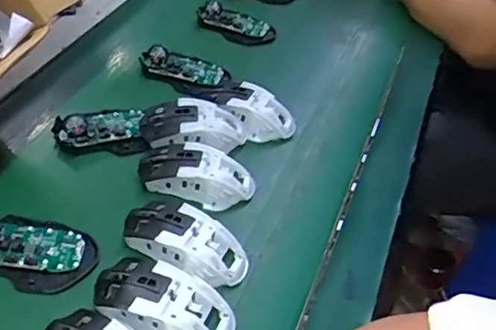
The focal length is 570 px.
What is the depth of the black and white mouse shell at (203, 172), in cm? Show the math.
Endpoints: (141, 158), (254, 194)
Physical size: about 11.7 cm
Size in pixels = sqrt((254 - 141)^2 + (194 - 158)^2) = 119 px
Depth = focal length * physical size / size in pixels = 570 * 11.7 / 119 = 56.0 cm
